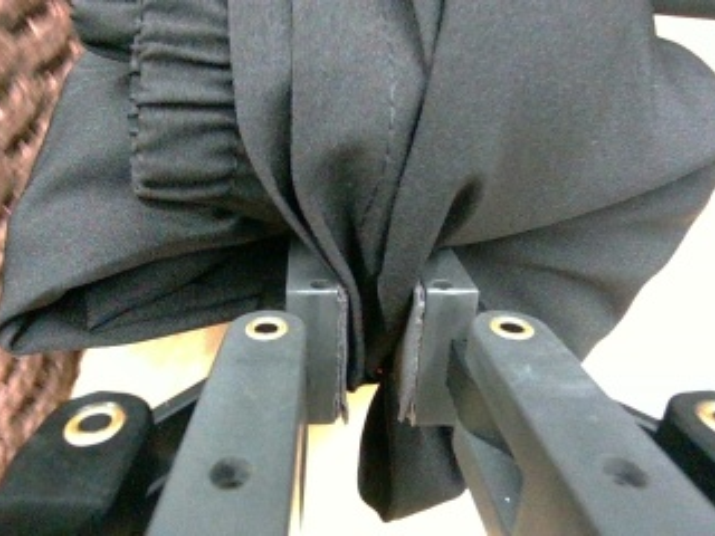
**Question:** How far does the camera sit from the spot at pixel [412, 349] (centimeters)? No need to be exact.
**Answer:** The camera's distance to the spot at pixel [412, 349] comes out to 9cm.

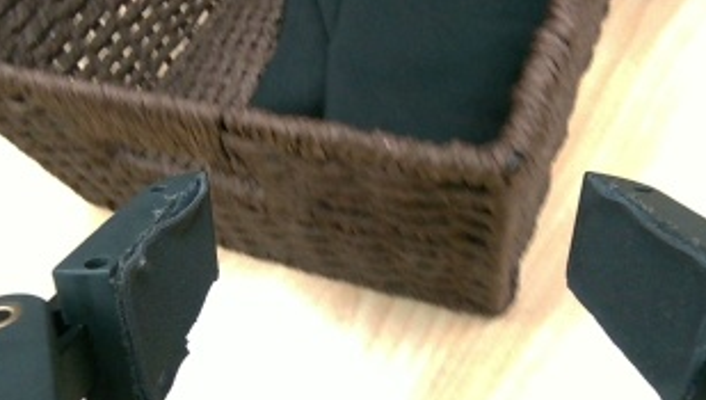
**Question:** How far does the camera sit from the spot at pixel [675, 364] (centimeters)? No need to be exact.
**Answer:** The camera's distance to the spot at pixel [675, 364] comes out to 8cm.

